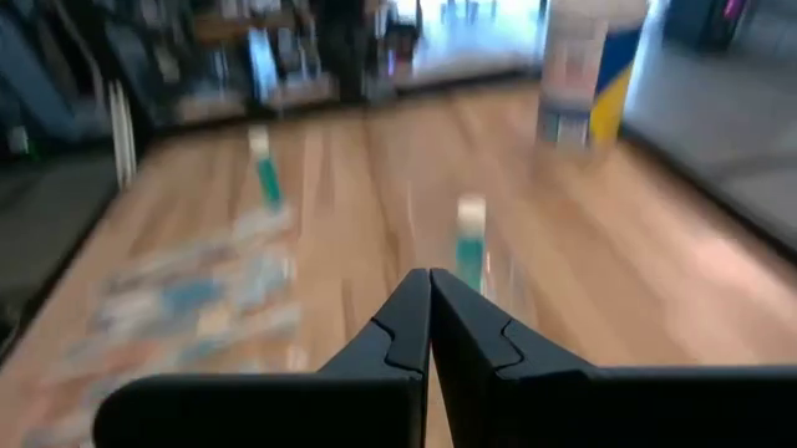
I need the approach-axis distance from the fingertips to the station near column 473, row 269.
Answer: 202 mm
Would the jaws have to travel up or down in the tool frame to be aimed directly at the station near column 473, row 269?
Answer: down
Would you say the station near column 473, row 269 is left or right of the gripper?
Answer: right
